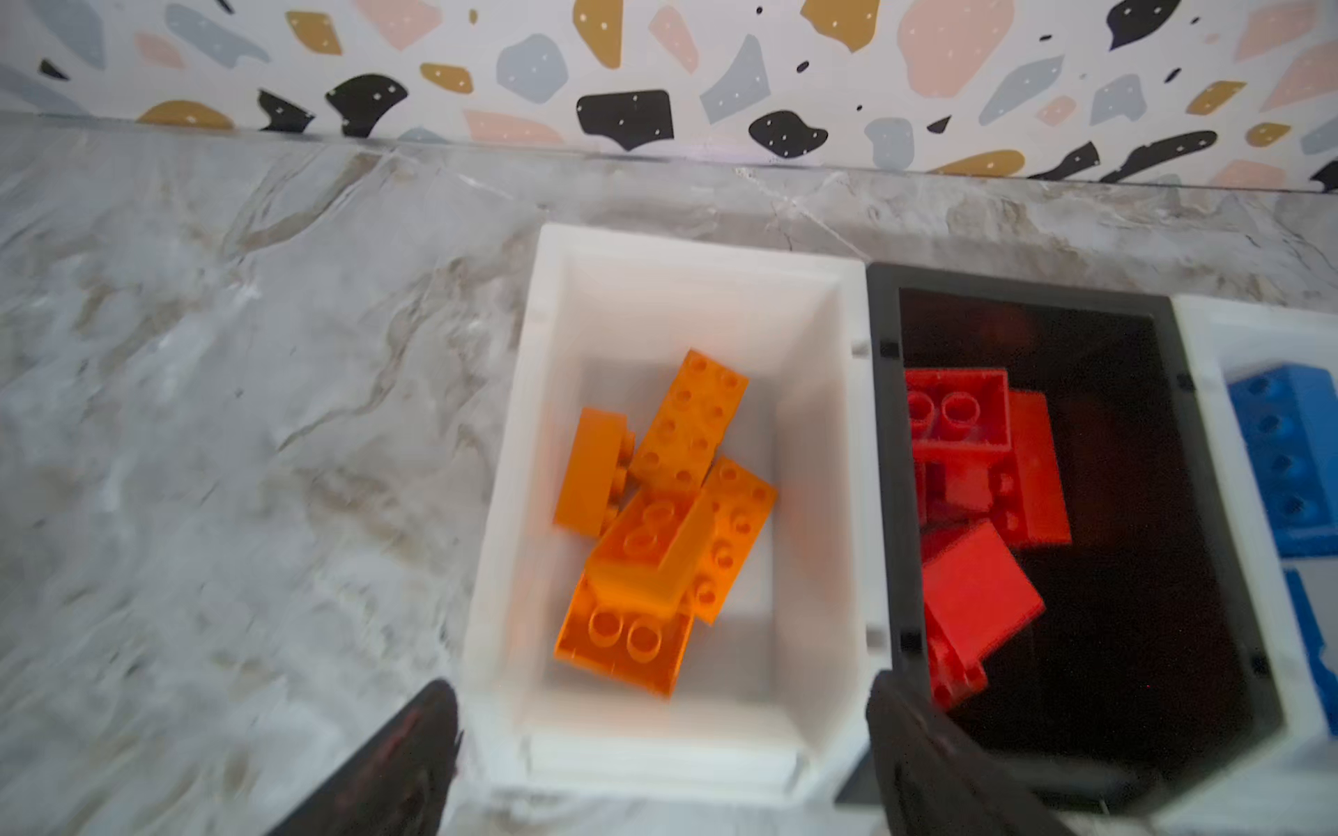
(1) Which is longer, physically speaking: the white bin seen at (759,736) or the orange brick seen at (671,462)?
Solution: white bin
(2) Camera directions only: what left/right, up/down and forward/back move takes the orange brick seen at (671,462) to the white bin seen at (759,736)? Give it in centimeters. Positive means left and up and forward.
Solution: (-3.0, -8.6, -4.3)
